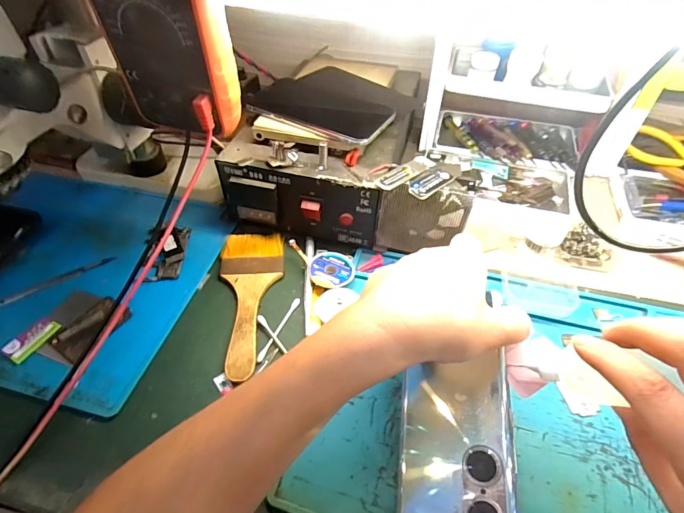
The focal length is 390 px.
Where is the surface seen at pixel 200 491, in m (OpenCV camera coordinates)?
(-0.066, 0.109, 0.176)

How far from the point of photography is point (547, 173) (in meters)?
0.505

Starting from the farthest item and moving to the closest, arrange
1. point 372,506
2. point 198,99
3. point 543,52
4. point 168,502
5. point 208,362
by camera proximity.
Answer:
1. point 543,52
2. point 208,362
3. point 198,99
4. point 372,506
5. point 168,502

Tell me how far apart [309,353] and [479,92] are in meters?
0.415

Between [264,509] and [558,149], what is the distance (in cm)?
51.6

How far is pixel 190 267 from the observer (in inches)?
15.32

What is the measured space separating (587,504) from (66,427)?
0.370 meters

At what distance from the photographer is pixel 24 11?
46.6cm

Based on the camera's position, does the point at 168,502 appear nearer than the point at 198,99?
Yes

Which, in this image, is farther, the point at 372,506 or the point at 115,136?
the point at 115,136

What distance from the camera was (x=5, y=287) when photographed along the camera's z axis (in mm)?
365

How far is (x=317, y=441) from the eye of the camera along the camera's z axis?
0.279m

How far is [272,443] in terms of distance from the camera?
0.595 feet

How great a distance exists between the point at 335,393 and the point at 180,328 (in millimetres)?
210

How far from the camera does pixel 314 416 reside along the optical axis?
0.189 m

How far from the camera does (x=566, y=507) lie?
0.252 meters

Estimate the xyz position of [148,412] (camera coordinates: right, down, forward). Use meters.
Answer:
(-0.150, 0.121, 0.293)

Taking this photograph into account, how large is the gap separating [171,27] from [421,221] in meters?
0.247

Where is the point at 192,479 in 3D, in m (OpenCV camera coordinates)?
(-0.070, 0.105, 0.177)

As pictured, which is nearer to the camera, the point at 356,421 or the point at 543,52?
the point at 356,421

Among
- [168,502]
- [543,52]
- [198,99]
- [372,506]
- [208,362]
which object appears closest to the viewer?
[168,502]

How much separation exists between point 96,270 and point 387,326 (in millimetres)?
328

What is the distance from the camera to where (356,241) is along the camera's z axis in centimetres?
40.0
